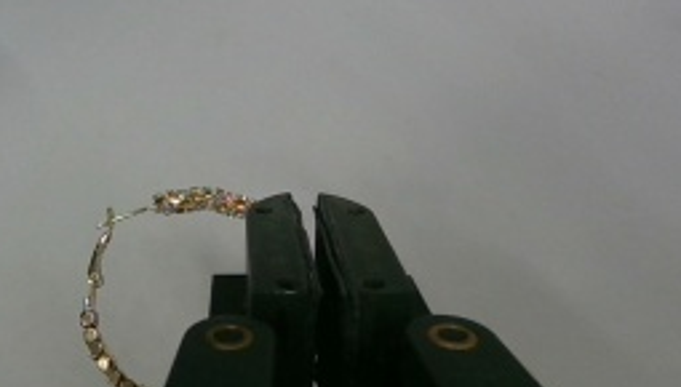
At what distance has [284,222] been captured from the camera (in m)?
0.094

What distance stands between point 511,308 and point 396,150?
51 mm

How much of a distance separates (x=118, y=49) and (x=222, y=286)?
12.3cm

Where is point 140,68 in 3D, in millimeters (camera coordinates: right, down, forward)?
(-64, -40, 178)

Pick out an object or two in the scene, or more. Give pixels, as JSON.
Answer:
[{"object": "thin gold beaded hoop", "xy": [100, 286]}]

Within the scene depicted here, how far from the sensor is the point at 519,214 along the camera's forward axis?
15.7 centimetres

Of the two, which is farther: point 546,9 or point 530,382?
point 546,9

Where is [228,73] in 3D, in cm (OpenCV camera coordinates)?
(-3.5, -3.7, 17.7)

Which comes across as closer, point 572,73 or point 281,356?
point 281,356

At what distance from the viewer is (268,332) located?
0.070 meters

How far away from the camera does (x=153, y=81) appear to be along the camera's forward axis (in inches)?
6.90

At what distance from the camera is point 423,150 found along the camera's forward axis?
0.165m

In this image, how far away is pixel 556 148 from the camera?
0.547 ft

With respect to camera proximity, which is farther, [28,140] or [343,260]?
[28,140]

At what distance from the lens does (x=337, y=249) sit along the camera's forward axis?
0.286 ft

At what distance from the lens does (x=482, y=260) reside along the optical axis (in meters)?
0.151

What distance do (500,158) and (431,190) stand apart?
0.070ft

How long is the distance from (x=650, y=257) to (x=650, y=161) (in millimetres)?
28
